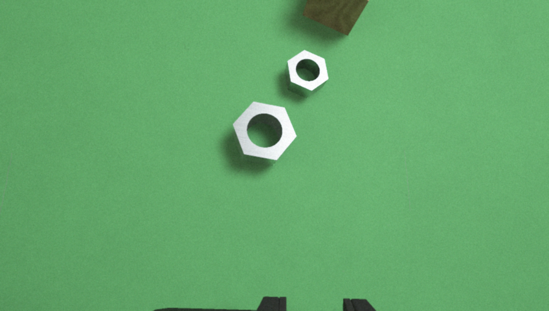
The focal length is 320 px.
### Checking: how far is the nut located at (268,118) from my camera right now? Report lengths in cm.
15.5

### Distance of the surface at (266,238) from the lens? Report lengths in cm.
15.0

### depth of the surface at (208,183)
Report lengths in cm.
15.2

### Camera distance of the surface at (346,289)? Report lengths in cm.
14.9

